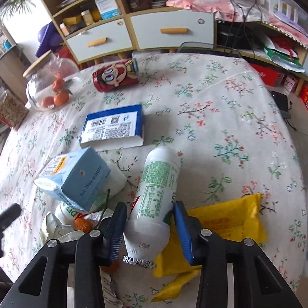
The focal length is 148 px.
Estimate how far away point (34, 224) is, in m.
0.175
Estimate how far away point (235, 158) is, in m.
0.160
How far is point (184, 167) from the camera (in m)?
0.170
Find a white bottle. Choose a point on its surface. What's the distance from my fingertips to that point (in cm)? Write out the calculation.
Where the fingertips would meet: at (151, 208), depth ≈ 12.9 cm
White bottle: at (157, 191), depth ≈ 11.7 cm
Forward = object depth − fingertip depth = 11.7 − 12.9 = -1.2 cm
Right of the fingertips ≈ 0.5 cm
Down from the fingertips ≈ -1.8 cm
Straight-line distance = √(forward² + right² + down²) = √((-1.2)² + 0.5² + (-1.8)²) = 2.2 cm
